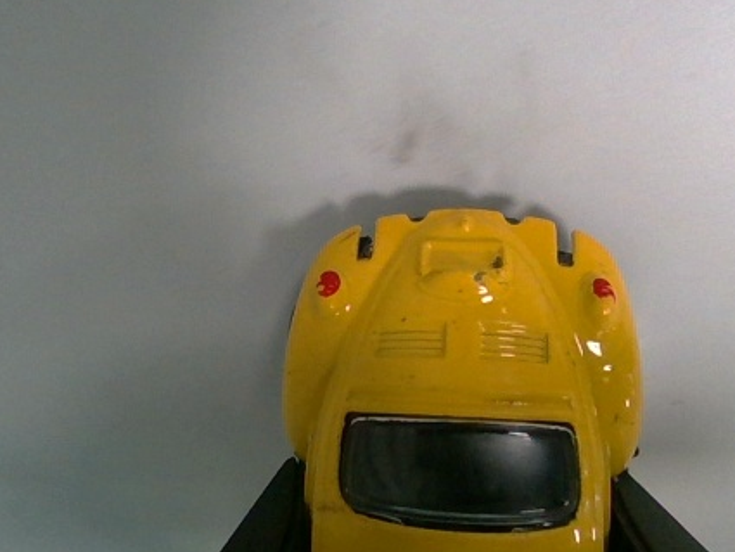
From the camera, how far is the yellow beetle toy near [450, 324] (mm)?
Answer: 76 mm.
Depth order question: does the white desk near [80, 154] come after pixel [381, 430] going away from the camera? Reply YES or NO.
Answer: YES.
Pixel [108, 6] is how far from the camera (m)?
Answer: 0.086 m.
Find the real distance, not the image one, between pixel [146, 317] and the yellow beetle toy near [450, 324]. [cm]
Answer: 5.3 cm.
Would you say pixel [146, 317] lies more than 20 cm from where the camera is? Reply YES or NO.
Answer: NO.
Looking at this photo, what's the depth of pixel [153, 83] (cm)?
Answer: 9.0 cm.
